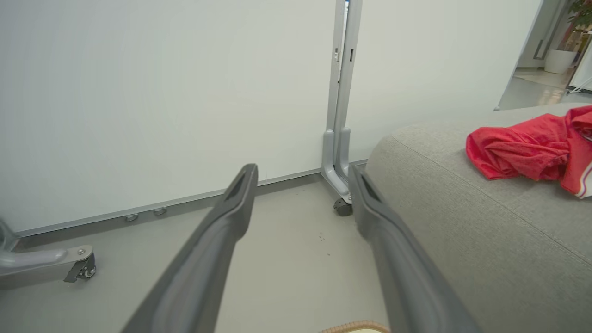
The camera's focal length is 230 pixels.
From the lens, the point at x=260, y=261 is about 67.0 centimetres away.
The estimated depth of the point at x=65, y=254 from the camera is 56.7 centimetres.
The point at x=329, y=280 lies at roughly 62.5 centimetres from the camera.
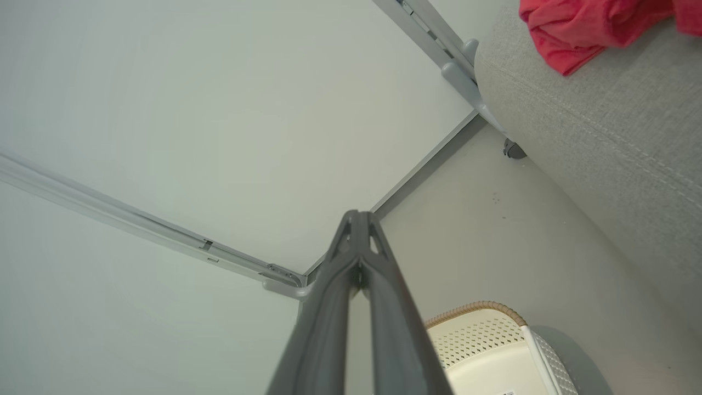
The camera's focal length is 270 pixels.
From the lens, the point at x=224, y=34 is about 64.4 centimetres away.
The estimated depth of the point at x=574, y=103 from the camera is 24.2 centimetres.
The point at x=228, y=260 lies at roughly 106.8 centimetres from the camera.
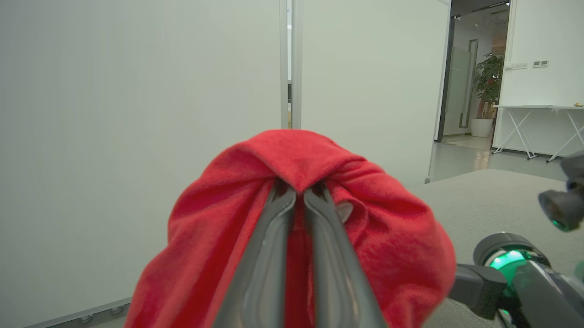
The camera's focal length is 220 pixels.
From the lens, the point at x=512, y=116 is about 298.4 centimetres away.
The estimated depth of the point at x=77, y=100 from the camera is 56.4 centimetres.
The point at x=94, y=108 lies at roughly 58.5 centimetres from the camera.
